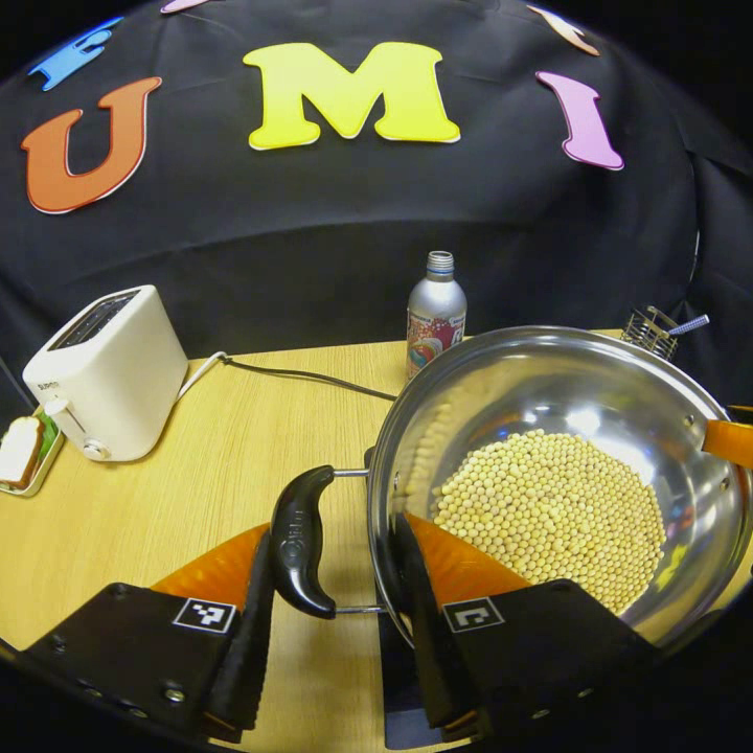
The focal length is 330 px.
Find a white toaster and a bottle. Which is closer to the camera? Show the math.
White toaster: at (103, 374), depth ≈ 26.6 cm
Bottle: at (437, 301), depth ≈ 29.6 cm
Comparison: 26.6 < 29.6
Closer to the camera: white toaster
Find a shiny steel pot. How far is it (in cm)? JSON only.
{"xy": [563, 380], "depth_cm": 22.0}
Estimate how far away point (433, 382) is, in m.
0.187
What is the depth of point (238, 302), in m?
0.544
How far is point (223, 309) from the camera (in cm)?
54.8
